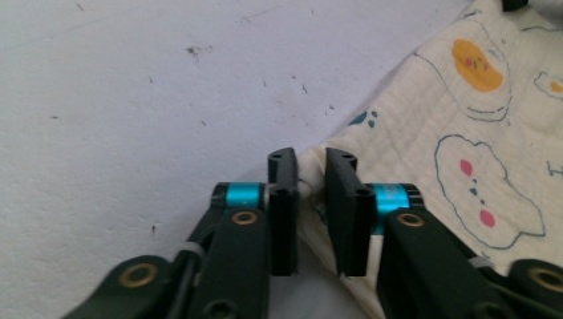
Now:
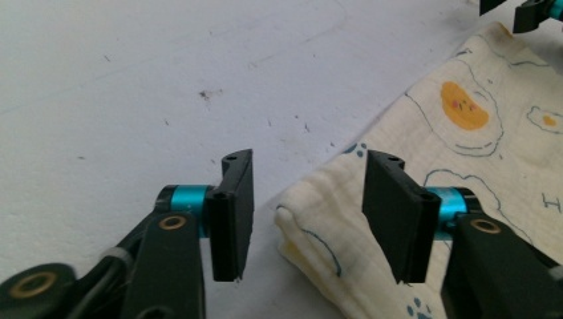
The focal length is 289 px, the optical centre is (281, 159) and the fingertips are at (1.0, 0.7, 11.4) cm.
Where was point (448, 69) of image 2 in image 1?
[458, 28]
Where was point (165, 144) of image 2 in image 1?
[150, 104]
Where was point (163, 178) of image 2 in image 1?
[150, 141]
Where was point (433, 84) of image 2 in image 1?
[444, 42]
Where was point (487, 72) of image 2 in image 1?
[500, 31]
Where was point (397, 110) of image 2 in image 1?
[407, 71]
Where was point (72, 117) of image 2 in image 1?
[42, 72]
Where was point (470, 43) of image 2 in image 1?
[479, 3]
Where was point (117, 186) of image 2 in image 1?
[97, 149]
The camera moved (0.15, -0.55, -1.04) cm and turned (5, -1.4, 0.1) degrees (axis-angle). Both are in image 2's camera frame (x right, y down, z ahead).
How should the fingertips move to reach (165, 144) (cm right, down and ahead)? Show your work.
Same point in image 1: (150, 104)
Lens distortion: small
Corrected for the turn = (150, 104) rotated by (-5, 1.4, -0.1) degrees = (160, 130)
Parallax in y = 130 - 144 = -14 px
Pixels from centre = 130 - 159 = -29 px
Depth = (focal length * move down - pixels from centre * move ahead) / parallax = (289 * (-0.55) - (-29) * (-1.04)) / (-14) = (-158.95 - 30.16) / (-14) = -189.11 / (-14) = 13.5 cm
Right of the camera = (x - centre x) * depth / focal length = (165 - 281) * 13.5 / 289 = -5.4 cm
Down from the camera = (y - centre y) * depth / focal length = (144 - 159) * 13.5 / 289 = -0.7 cm
From the fingertips = (right, down, depth) - fingertips = (-5.4, -0.7, 13.5) - (1.0, 0.7, 11.4) = (-6.4, -1.4, 2.1) cm
Between the fingers? no
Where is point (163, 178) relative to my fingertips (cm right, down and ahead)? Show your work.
Same point in image 1: (150, 141)
Lens distortion: small, but the point shifts too little to triangulate reliably
Estimated depth: about 12.6 cm
Right of the camera = (x - centre x) * depth / focal length = (163 - 281) * 12.6 / 289 = -5.1 cm
Down from the camera = (y - centre y) * depth / focal length = (178 - 159) * 12.6 / 289 = 0.8 cm
From the fingertips = (right, down, depth) - fingertips = (-5.1, 0.8, 12.6) - (1.0, 0.7, 11.4) = (-6.1, 0.1, 1.2) cm
Between the fingers? no
